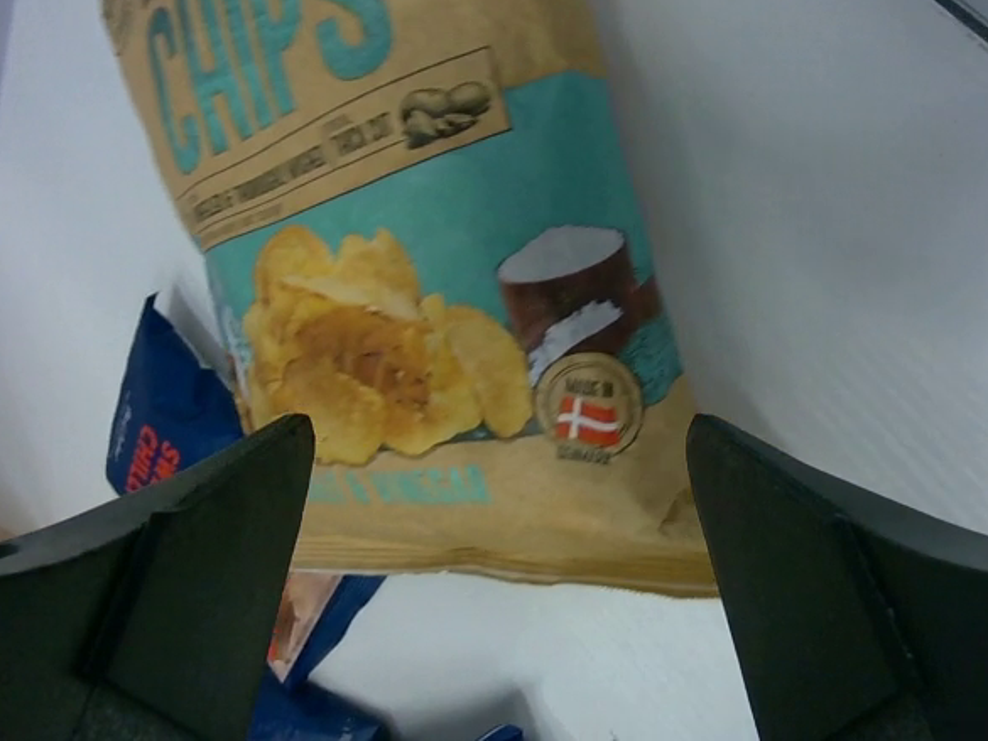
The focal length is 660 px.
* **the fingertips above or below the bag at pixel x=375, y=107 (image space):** below
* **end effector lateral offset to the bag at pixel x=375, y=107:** left by 32 millimetres
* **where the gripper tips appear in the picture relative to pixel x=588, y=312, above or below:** below
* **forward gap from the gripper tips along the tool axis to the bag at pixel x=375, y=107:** 79 millimetres
